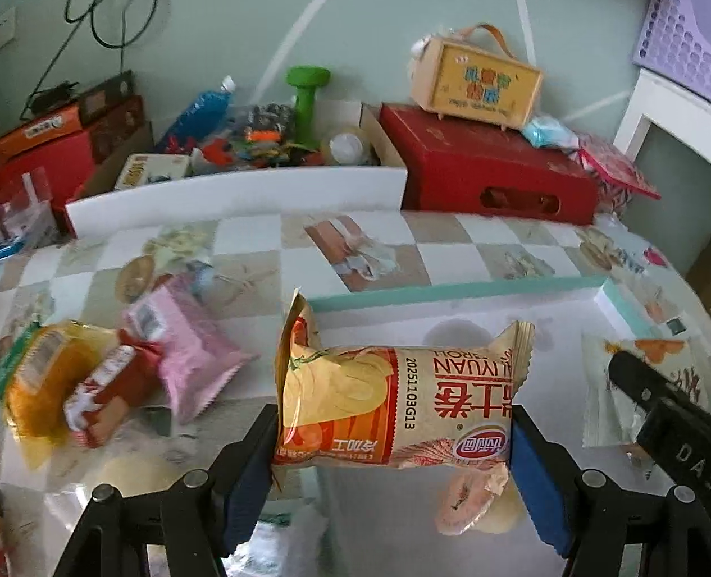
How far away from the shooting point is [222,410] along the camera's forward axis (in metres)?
0.193

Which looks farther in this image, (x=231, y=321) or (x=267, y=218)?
(x=267, y=218)

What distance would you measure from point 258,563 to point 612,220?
0.732 meters

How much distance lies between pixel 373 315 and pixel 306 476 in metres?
0.119

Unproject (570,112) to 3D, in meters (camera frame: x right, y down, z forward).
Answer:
(0.475, -0.421, 0.605)

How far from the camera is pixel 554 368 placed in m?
0.228

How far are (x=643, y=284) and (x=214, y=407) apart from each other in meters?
0.454

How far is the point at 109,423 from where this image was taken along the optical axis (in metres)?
0.152

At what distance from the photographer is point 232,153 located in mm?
452

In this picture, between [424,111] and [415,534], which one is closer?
[415,534]

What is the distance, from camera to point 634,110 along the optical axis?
50.7cm

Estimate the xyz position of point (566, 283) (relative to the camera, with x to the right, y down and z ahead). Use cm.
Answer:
(18.7, -0.8, 26.7)

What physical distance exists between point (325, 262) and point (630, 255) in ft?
1.307

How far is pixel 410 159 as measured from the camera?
44.4 cm

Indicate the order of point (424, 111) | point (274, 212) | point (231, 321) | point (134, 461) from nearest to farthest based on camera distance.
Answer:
point (134, 461) → point (231, 321) → point (274, 212) → point (424, 111)

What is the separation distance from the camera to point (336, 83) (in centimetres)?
54.4

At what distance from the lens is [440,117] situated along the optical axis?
52.6 cm

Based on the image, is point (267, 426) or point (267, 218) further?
point (267, 218)

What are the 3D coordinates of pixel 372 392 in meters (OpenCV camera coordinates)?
(0.004, 0.027, 0.089)

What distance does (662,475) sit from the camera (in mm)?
153

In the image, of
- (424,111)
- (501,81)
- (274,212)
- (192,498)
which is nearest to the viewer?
(192,498)

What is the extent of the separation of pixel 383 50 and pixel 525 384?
1.898ft

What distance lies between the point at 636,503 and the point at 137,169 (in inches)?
21.79
